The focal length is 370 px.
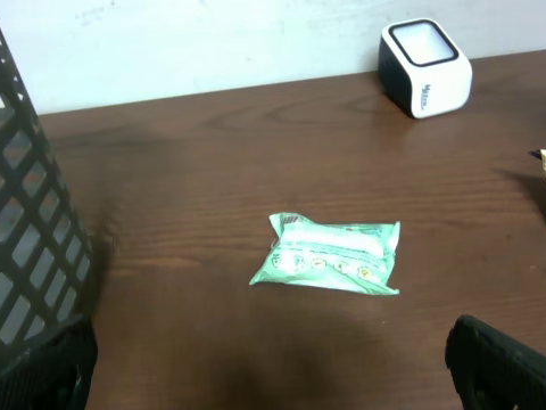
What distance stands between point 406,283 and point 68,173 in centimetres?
42.0

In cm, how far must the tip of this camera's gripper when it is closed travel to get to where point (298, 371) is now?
19.7

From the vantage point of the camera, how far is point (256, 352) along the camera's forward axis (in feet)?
0.928

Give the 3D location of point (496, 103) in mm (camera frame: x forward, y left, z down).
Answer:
(505, -306, -139)

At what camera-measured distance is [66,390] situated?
0.086 metres

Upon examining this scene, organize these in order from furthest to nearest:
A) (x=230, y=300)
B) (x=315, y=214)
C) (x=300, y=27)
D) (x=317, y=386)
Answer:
(x=300, y=27), (x=315, y=214), (x=230, y=300), (x=317, y=386)

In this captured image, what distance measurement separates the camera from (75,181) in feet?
1.497

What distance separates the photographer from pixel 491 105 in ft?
1.645

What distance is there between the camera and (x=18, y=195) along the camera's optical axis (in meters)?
0.208

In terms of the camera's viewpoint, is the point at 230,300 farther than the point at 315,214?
No

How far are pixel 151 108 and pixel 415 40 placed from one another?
393 millimetres

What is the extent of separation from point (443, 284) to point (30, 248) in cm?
30.8

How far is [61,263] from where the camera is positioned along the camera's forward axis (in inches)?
10.04

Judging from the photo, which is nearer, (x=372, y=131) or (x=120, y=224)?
(x=120, y=224)

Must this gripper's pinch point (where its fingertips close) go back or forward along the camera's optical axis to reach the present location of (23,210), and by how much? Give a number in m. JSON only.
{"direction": "forward", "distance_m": 0.118}

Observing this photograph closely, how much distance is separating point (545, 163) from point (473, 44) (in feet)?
1.147

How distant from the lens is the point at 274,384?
0.265 meters

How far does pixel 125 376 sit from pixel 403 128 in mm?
415

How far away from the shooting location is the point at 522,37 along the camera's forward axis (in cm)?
59.2

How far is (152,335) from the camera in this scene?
300 mm

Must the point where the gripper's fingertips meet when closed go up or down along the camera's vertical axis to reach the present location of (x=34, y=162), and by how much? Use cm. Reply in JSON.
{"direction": "up", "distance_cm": 6.0}

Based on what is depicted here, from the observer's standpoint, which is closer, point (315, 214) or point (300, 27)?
point (315, 214)

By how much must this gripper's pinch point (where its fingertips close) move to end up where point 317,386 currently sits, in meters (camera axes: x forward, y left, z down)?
(0.166, -0.034, 0.095)

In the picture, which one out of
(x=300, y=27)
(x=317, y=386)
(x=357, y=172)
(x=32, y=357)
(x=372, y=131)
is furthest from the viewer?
(x=300, y=27)

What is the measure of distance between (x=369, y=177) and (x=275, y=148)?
124 millimetres

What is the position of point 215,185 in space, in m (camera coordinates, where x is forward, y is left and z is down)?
(0.429, 0.067, -0.023)

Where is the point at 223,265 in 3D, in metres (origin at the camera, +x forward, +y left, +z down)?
(0.345, 0.046, 0.057)
